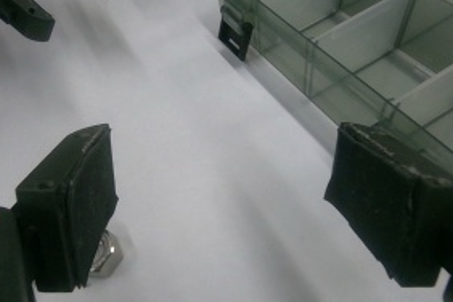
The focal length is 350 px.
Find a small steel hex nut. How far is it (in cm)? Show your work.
Pixel: (108, 259)
Endpoints: (102, 276), (115, 238)
Size in the image = √((115 - 102)² + (276 - 238)²) = 40 px
Actual size ≈ 1.8 cm
Distance = focal length × actual size / size in the image = 350 × 1.8 / 40 = 15.8 cm
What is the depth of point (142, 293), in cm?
15.9
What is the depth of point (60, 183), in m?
0.070
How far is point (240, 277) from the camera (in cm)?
15.5
